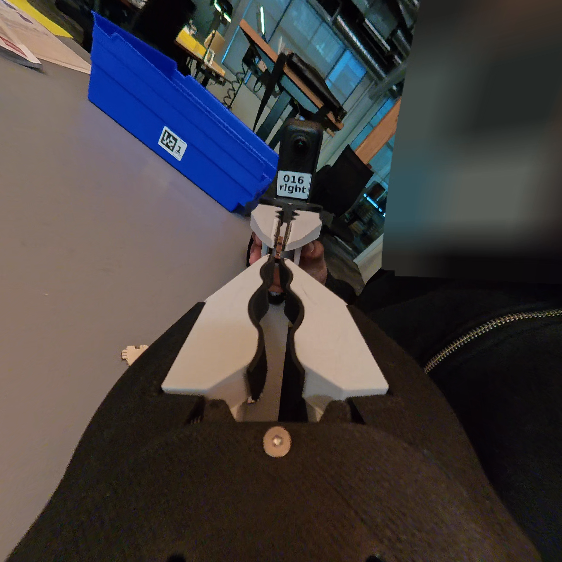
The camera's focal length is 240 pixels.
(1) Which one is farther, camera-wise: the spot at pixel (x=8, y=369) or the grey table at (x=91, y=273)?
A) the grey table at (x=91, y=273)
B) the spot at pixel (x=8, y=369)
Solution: A)
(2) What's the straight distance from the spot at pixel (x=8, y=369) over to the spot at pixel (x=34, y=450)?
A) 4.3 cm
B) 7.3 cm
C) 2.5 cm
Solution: A)
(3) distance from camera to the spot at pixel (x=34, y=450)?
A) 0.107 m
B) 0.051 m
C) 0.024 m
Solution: A)
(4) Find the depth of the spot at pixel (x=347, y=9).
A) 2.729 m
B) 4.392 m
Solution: B)
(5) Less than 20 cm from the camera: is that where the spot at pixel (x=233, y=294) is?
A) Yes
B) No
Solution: A)
